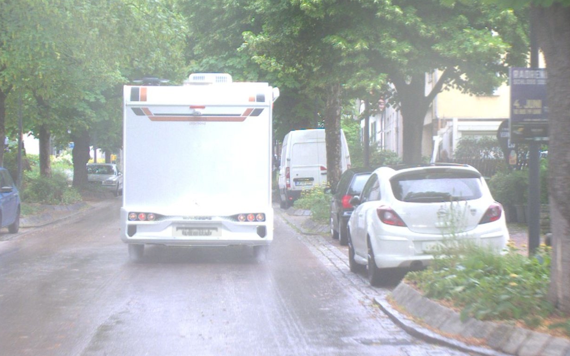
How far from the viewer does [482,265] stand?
616 inches

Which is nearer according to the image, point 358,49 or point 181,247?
point 181,247

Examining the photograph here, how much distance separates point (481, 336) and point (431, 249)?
245 inches

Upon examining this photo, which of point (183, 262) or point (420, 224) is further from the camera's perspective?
point (183, 262)

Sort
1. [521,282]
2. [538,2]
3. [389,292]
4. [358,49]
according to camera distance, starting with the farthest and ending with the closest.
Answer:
[358,49] > [389,292] > [521,282] > [538,2]

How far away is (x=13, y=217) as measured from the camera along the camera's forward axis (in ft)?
105

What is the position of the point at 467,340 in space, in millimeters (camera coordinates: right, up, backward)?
(1497, -1320, -13120)

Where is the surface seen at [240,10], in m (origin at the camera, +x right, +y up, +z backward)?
(-0.94, 3.55, -34.12)

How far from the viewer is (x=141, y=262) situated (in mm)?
23397

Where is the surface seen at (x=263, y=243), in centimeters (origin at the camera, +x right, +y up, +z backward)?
(-30, -94, -2301)

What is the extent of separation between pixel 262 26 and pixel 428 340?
803 inches

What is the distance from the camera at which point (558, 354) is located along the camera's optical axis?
11.9m

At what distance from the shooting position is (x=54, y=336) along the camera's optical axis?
44.7 ft

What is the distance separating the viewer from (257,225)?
75.2ft

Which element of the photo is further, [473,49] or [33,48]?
[33,48]

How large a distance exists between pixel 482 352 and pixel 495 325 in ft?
1.31

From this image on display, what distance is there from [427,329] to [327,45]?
18.6 metres

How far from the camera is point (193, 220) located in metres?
23.0

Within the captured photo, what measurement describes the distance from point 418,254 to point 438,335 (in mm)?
5507

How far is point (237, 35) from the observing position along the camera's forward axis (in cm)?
3369

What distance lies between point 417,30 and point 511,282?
16.3 meters

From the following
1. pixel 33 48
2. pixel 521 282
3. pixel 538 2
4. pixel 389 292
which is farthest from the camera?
pixel 33 48

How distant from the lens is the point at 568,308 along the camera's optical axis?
1329 cm
